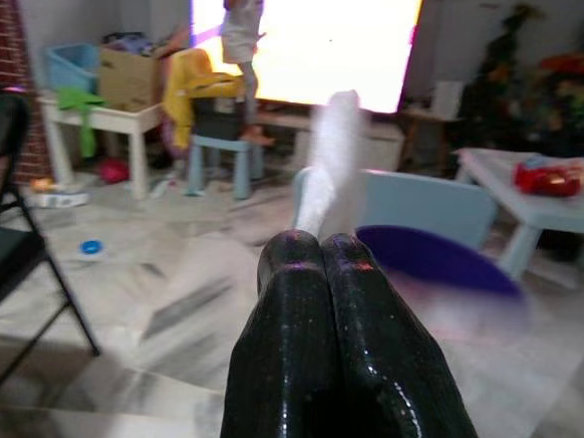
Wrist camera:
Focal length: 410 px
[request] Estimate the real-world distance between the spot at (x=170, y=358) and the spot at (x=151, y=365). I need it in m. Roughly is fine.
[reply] Straight line: 0.05 m.
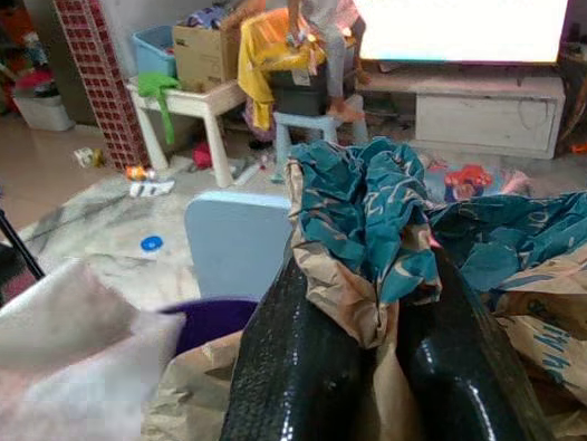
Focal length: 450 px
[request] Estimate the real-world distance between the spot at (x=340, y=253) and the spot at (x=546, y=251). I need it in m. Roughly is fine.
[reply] Straight line: 0.06 m.
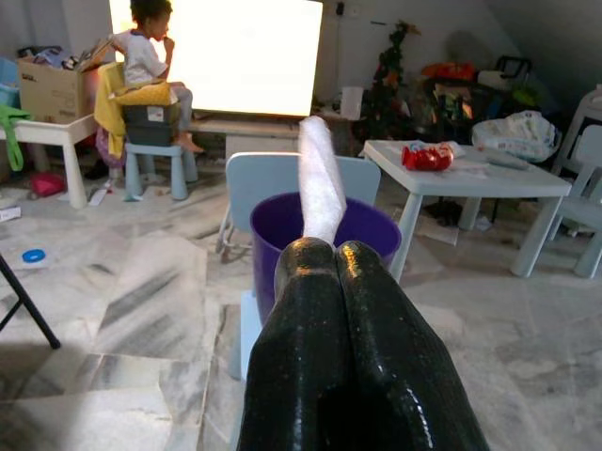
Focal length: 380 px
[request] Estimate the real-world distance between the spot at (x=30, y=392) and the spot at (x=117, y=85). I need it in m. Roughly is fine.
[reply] Straight line: 1.34 m.
